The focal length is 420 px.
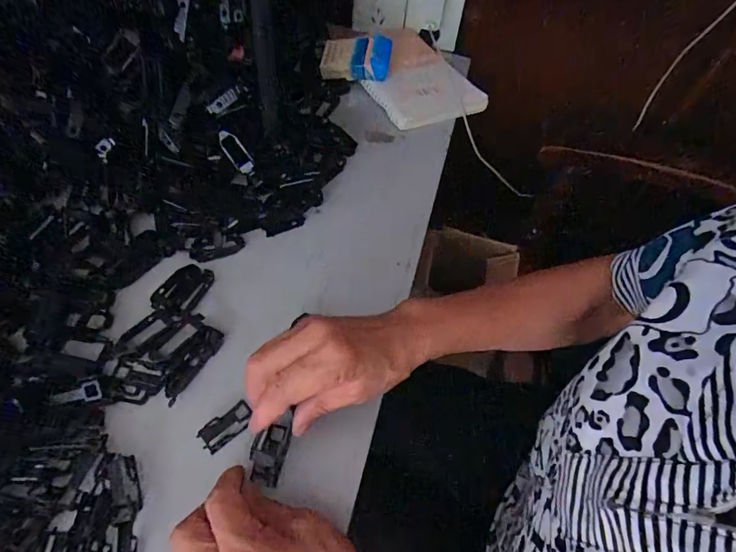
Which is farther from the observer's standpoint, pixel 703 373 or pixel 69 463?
pixel 69 463

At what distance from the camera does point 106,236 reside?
0.400 m

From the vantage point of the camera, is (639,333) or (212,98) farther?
(212,98)

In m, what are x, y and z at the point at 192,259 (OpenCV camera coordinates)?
(-0.166, -0.016, 0.401)

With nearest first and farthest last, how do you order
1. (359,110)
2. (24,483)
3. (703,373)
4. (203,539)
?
(703,373), (203,539), (24,483), (359,110)

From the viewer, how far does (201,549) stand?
239mm

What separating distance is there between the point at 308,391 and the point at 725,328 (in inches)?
8.70

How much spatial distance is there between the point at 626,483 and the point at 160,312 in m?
0.345

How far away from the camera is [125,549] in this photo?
0.898 ft

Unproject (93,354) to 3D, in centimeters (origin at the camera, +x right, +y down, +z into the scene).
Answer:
(-21.9, 6.3, 33.9)

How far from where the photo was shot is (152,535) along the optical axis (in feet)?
0.917

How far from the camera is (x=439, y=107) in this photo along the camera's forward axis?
0.579m

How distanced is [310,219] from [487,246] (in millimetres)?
338

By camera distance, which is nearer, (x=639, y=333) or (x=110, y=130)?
(x=639, y=333)

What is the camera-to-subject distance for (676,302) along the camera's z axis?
0.732ft

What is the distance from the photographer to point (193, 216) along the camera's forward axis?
1.364 ft

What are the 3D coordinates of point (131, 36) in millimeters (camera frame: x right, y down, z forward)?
(-223, -226, 400)

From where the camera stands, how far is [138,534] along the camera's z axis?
279 mm

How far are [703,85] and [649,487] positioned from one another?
70.9 centimetres

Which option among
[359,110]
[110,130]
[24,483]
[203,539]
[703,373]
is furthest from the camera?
[359,110]

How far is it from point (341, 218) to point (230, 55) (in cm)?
19.6

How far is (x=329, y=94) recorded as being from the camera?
563 mm

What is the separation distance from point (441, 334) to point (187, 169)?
30.3 centimetres
